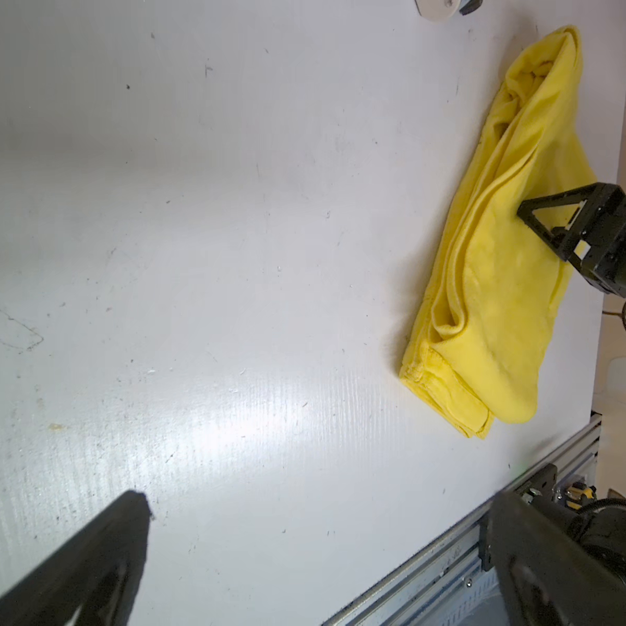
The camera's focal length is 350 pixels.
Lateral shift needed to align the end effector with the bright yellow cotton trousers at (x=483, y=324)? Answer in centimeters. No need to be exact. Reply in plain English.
Lining my fingers up with the bright yellow cotton trousers at (x=483, y=324) takes a sideways move of 16 cm right.

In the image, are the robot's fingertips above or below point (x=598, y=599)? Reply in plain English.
The robot's fingertips appear above point (x=598, y=599) in the image.

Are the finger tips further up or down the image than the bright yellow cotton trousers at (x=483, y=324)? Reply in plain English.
The finger tips are further down in the image.

